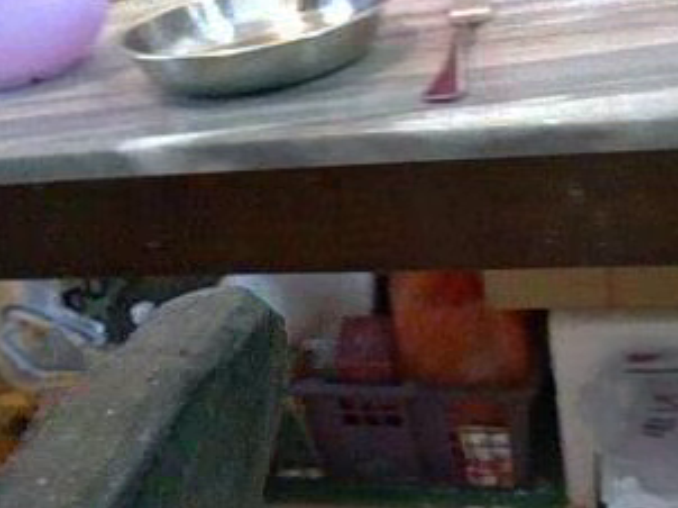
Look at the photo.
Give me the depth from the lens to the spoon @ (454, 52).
49.5 cm.

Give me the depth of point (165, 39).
56.1 cm.

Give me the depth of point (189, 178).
48.0 cm.

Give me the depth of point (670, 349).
92.3 cm.

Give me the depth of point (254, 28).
57.2 cm.

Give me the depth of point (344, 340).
113.3 cm.

